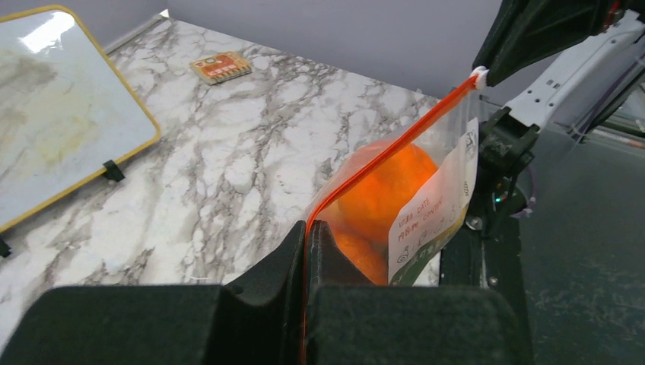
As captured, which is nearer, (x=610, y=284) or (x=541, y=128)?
(x=541, y=128)

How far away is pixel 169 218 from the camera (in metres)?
0.46

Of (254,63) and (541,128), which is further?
(254,63)

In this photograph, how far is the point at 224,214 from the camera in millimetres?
473

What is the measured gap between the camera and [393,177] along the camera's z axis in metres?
0.19

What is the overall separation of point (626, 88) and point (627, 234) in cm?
30.2

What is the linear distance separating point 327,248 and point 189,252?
1.228ft

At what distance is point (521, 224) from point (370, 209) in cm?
48.2

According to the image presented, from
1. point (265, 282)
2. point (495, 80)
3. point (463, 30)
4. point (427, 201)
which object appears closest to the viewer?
point (265, 282)

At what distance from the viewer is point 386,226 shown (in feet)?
0.62

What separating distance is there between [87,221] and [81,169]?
0.07 m

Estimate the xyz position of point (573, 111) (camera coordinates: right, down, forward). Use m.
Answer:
(0.553, -0.168, 0.728)

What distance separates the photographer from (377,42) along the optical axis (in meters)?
0.75

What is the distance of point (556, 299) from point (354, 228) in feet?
1.49

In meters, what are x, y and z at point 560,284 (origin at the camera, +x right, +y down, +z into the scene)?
(0.352, 0.147, 0.487)

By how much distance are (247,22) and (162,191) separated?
0.52 metres

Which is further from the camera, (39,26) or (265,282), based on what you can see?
(39,26)

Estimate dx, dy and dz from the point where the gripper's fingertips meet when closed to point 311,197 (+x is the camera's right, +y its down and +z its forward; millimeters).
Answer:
(-15, -2, 371)

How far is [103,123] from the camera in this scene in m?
0.46

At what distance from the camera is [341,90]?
0.72 m

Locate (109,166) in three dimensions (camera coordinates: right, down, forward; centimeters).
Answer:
(-29.9, -2.7, 45.2)

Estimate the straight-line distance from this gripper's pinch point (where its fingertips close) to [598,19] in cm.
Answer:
25.4

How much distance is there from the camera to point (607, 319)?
46.2 cm

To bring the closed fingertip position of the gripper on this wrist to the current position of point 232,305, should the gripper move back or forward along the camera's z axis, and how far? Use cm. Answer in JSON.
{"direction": "back", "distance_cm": 11.2}

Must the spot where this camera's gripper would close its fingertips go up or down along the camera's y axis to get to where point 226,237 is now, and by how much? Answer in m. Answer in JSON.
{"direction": "down", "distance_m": 0.051}

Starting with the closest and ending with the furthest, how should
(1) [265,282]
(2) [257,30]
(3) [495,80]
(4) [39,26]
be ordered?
(1) [265,282] → (3) [495,80] → (4) [39,26] → (2) [257,30]

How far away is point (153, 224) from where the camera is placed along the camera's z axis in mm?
446
